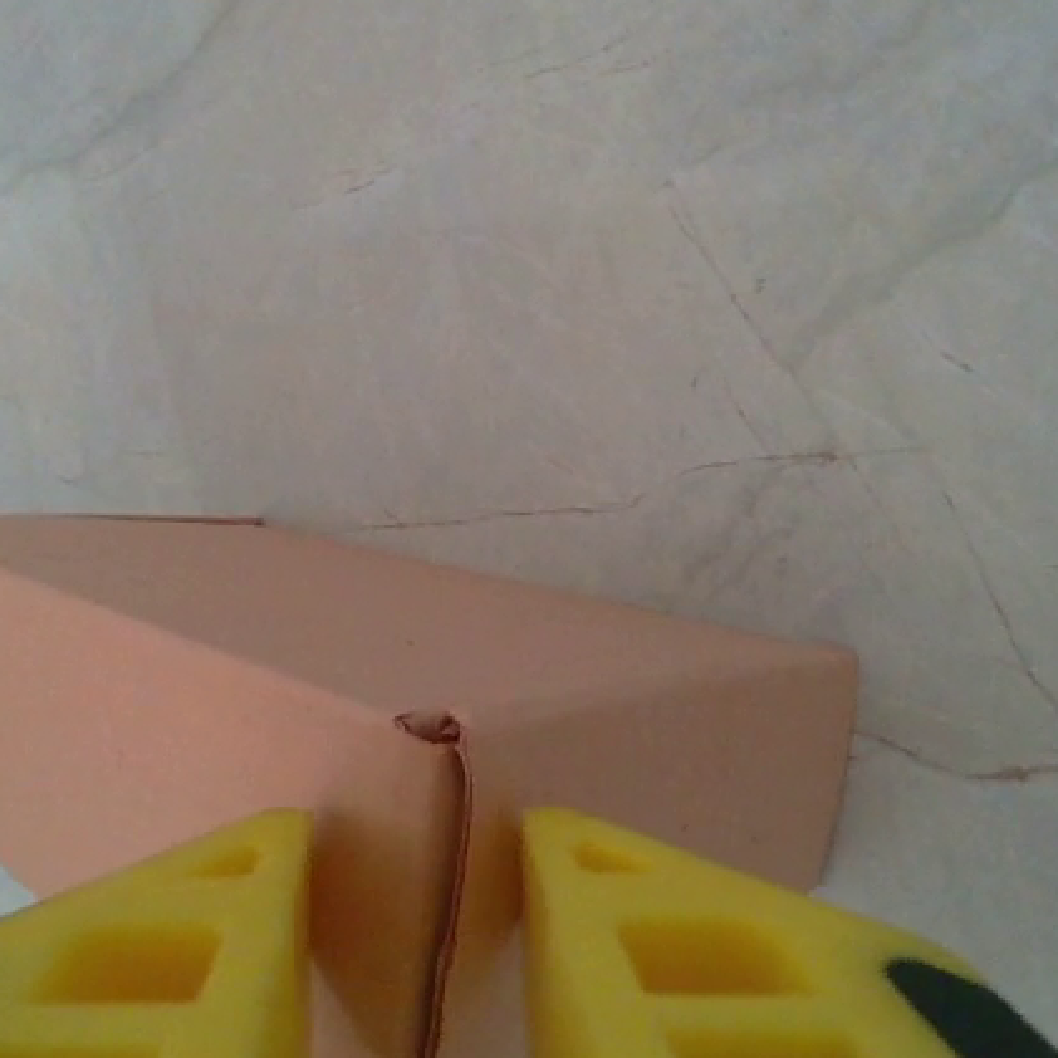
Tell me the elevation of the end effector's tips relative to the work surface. 96 millimeters
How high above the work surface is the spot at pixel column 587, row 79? 0 millimeters
